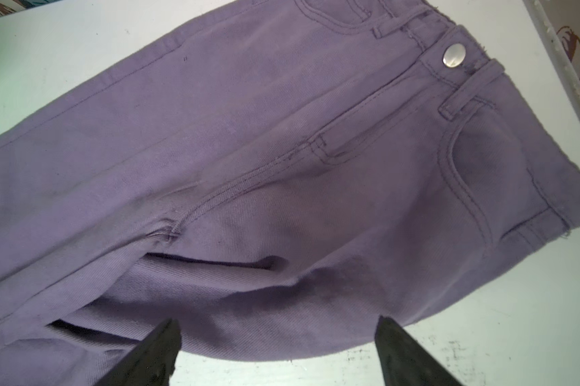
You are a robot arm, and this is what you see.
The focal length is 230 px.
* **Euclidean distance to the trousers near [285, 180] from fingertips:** 0.114 metres
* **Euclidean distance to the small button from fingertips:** 0.246 metres
